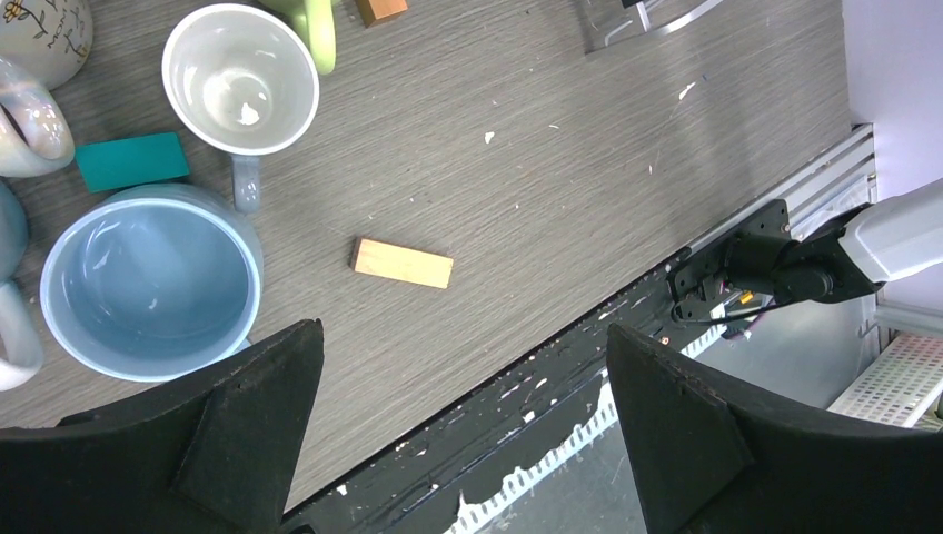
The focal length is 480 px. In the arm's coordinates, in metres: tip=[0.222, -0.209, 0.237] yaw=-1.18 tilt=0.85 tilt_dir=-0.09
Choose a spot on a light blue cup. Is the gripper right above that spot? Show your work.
Light blue cup: at (150, 284)
Spot straight below the gripper: (323, 255)
Offset right in the picture ≈ -0.105 m
Offset up in the picture ≈ -0.012 m
Picture right, in the arm's axes = (cos(yaw), sin(yaw)) = (cos(-1.18), sin(-1.18)) = (0.381, -0.925)
Picture up, in the arm's axes = (-sin(yaw), cos(yaw)) = (0.925, 0.381)
Move = offset right * picture right + offset up * picture up = -0.105 * (0.381, -0.925) + (-0.012) * (0.925, 0.381) = (-0.051, 0.093) m
New position = tip + move = (0.222, -0.209) + (-0.051, 0.093) = (0.171, -0.116) m
Length of the move = sqrt((-0.051)^2 + 0.093^2) = 0.106 m
Lined up (within 0.02 m)? 0.106 >= 0.02, so no
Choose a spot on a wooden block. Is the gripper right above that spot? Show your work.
Wooden block: at (403, 263)
Spot straight below the gripper: (323, 255)
Offset right in the picture ≈ 0.055 m
Offset up in the picture ≈ -0.008 m
Picture right, in the arm's axes = (cos(yaw), sin(yaw)) = (cos(-1.18), sin(-1.18)) = (0.381, -0.925)
Picture up, in the arm's axes = (-sin(yaw), cos(yaw)) = (0.925, 0.381)
Move = offset right * picture right + offset up * picture up = 0.055 * (0.381, -0.925) + (-0.008) * (0.925, 0.381) = (0.014, -0.054) m
New position = tip + move = (0.222, -0.209) + (0.014, -0.054) = (0.236, -0.263) m
Length of the move = sqrt(0.014^2 + (-0.054)^2) = 0.056 m
Lined up (within 0.02 m)? 0.056 >= 0.02, so no
